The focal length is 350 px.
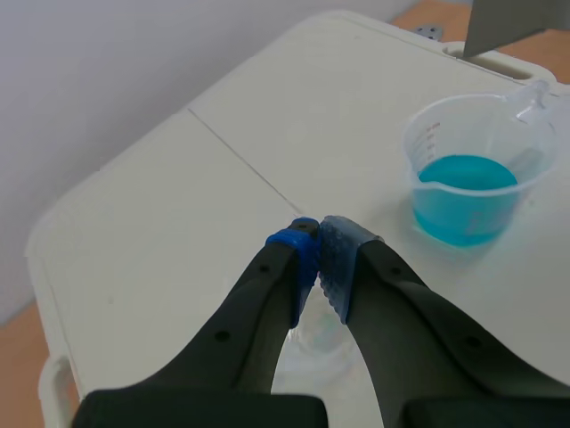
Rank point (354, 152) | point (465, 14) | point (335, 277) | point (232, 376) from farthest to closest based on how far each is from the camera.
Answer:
point (465, 14) > point (354, 152) > point (335, 277) > point (232, 376)

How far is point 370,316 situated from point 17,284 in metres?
0.801

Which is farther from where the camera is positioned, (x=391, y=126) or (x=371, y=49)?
(x=371, y=49)

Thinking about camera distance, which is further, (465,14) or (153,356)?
(465,14)

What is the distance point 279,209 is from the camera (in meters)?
0.360

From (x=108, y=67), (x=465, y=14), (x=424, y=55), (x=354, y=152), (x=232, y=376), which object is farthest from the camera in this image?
(x=465, y=14)

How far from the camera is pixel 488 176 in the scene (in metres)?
0.285

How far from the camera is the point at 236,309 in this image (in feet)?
0.237

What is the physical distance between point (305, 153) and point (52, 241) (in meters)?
0.326

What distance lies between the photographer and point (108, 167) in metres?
0.477

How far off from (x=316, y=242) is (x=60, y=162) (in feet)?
2.081

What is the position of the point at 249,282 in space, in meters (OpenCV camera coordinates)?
(-0.009, 0.014, 0.081)

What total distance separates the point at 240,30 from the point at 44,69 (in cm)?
33.8

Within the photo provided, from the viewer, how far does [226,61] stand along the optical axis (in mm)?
676

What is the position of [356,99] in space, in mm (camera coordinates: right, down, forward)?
(82, -144, 416)

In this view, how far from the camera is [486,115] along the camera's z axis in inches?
10.58

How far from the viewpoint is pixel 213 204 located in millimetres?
388

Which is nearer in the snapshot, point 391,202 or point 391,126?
point 391,202

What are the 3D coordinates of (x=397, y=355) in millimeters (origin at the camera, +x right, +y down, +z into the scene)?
(24, 30, 78)

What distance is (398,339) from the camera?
0.077m

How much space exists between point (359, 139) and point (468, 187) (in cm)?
13.1

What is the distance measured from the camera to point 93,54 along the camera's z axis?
1.766 feet

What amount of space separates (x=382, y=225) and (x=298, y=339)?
0.408ft
